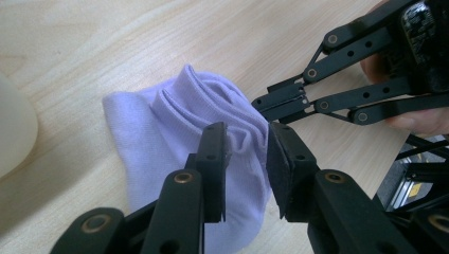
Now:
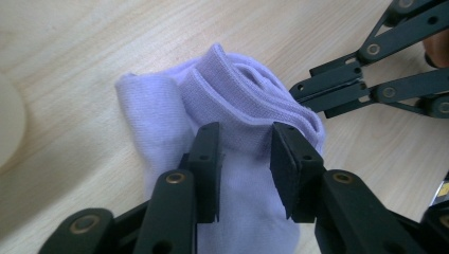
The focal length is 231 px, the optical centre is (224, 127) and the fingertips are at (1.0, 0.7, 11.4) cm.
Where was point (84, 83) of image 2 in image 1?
[84, 97]
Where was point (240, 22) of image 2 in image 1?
[214, 46]
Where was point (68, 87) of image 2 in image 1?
[71, 100]
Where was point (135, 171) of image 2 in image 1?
[125, 169]
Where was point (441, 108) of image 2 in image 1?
[359, 117]
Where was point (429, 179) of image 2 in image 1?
[373, 175]
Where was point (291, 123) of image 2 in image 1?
[247, 130]
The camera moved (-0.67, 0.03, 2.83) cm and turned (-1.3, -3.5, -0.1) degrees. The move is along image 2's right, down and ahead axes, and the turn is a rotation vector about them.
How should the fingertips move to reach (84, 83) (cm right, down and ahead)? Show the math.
Same point in image 1: (84, 97)
Lens distortion: small
With the camera's turn undone = (84, 97) rotated by (1.3, 3.5, 0.1) degrees = (102, 93)
Disparity in x = 102 - 84 = 18 px
Pixels from centre = 102 - 224 = -122 px
Depth = (focal length * move right - pixels from centre * move ahead) / disparity = (231 * (-0.67) - (-122) * 2.83) / 18 = (-154.77 - (-345.26)) / 18 = 190.49 / 18 = 10.6 cm
Right of the camera = (x - centre x) * depth / focal length = (84 - 224) * 10.6 / 231 = -6.4 cm
Down from the camera = (y - centre y) * depth / focal length = (83 - 127) * 10.6 / 231 = -2.0 cm
Offset = (right, down, depth) - fingertips = (-6.4, -2.0, 10.6) - (1.0, 0.7, 11.4) = (-7.4, -2.7, -0.8) cm
Would closing now pinch that exact spot? no
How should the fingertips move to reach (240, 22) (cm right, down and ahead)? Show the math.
Same point in image 1: (214, 46)
Lens distortion: small
With the camera's turn undone = (214, 46) rotated by (1.3, 3.5, 0.1) degrees = (228, 40)
Disparity in y = 40 - 22 = 18 px
Pixels from centre = 40 - 127 = -87 px
Depth = (focal length * move down - pixels from centre * move ahead) / disparity = (231 * 0.03 - (-87) * 2.83) / 18 = (6.93 - (-246.21)) / 18 = 253.14 / 18 = 14.1 cm
Right of the camera = (x - centre x) * depth / focal length = (240 - 224) * 14.1 / 231 = 1.0 cm
Down from the camera = (y - centre y) * depth / focal length = (22 - 127) * 14.1 / 231 = -6.4 cm
Offset = (right, down, depth) - fingertips = (1.0, -6.4, 14.1) - (1.0, 0.7, 11.4) = (0.0, -7.1, 2.7) cm
Would closing now pinch that exact spot? no
